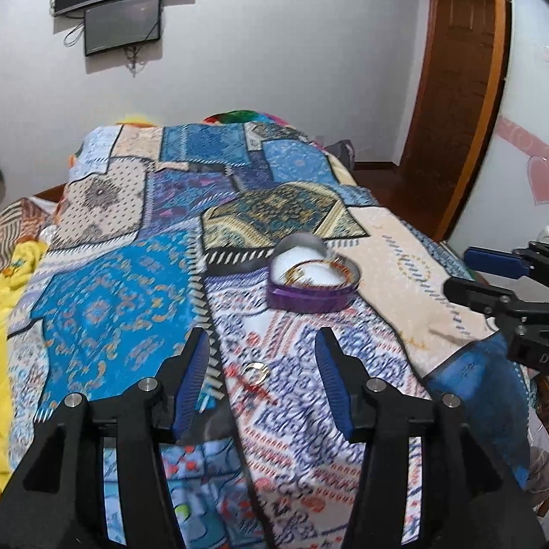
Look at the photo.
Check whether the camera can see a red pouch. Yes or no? No.
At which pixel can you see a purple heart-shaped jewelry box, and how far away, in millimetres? (312,287), 240 mm
